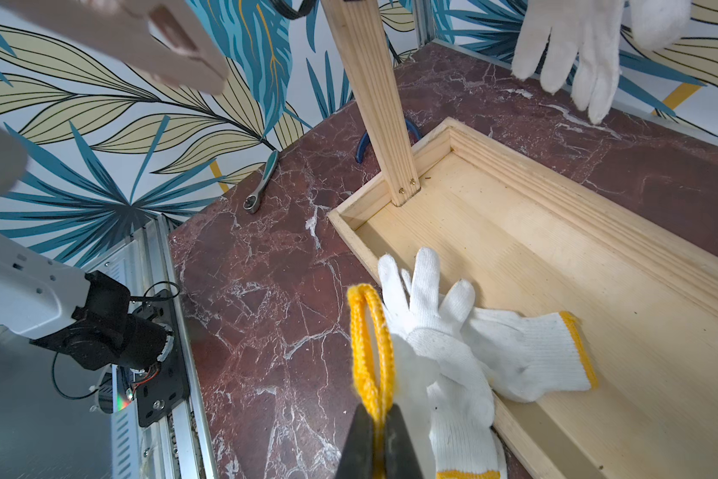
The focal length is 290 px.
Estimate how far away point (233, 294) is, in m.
0.468
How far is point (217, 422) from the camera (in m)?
0.371
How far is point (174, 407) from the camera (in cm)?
39.5
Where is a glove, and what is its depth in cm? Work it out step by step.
Pixel: (550, 25)
Edges: (519, 35), (577, 48)
Apparent span = sqrt((577 - 519)^2 + (48 - 35)^2) = 59 px
Actual span ≈ 5.3 cm
Depth = focal length * actual span / apparent span = 290 * 5.3 / 59 = 26.1 cm
